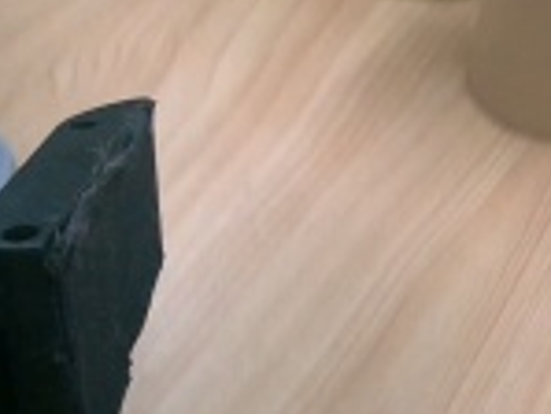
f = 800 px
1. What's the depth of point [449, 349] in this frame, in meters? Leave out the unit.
0.221
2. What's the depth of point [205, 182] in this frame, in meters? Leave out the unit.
0.255
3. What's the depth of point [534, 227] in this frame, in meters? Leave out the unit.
0.251
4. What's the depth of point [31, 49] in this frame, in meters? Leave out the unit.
0.292
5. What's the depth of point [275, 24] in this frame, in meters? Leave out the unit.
0.312
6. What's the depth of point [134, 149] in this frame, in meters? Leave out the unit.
0.101
